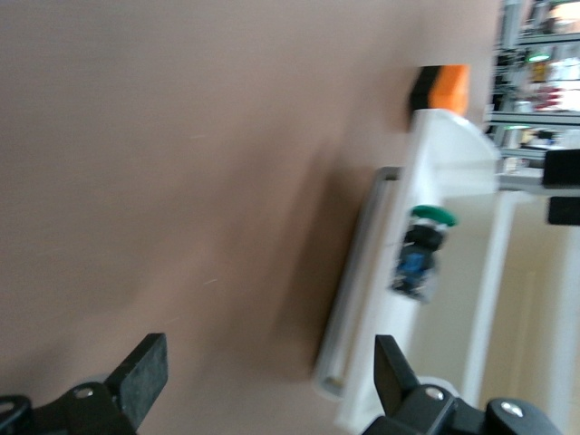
Point (108, 98) and point (372, 84): which is further from the camera?
point (372, 84)
Point (226, 249) and point (30, 48): which is further from the camera?
point (226, 249)
Point (44, 235) and point (137, 399): which is further from the camera?
point (44, 235)
Point (53, 312) is how far from the camera, in meters?
0.156 meters
Based on this photo, what's the distance between point (30, 48) and point (226, 249), in meters?
0.151 meters
distance from point (372, 84) to point (44, 235), in meters?
0.359 meters
Taking depth into account, what's the distance between point (108, 98) and point (53, 312), in meters?
0.099 meters
